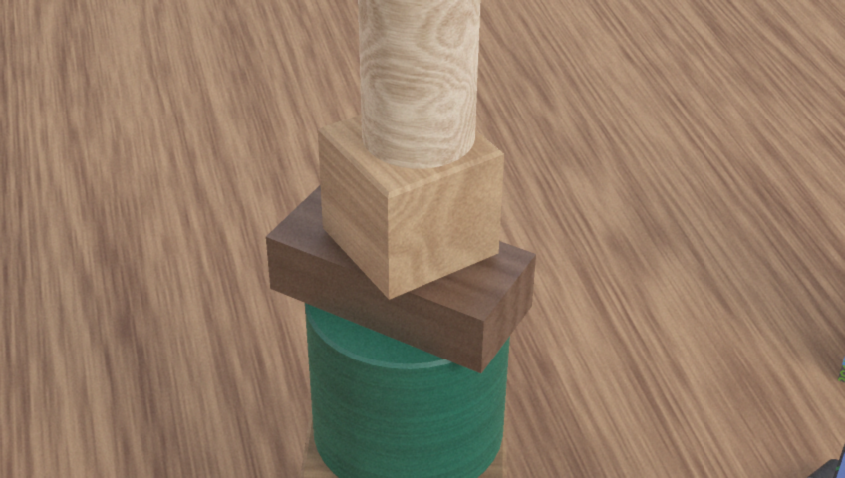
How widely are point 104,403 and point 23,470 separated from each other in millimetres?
39

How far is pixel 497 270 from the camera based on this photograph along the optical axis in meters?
0.335

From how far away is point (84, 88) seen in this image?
0.645 m

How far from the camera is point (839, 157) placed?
604 millimetres

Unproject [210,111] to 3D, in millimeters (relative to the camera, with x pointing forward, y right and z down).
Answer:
(630, -103, -62)

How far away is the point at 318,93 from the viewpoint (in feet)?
2.111

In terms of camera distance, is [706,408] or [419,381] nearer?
[419,381]

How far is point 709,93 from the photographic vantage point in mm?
646

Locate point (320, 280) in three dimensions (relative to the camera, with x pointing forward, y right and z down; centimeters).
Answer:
(34.4, -2.7, 1.1)

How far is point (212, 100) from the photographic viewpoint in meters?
0.638

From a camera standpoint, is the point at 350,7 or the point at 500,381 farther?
the point at 350,7

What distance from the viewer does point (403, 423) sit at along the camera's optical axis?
348 mm

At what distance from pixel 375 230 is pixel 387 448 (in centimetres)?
7.1

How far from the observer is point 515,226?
56.3 cm

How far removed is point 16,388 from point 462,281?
229mm

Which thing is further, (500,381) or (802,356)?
(802,356)

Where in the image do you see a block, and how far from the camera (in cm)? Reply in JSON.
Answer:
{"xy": [409, 209], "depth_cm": 31.0}

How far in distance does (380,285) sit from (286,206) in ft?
0.828
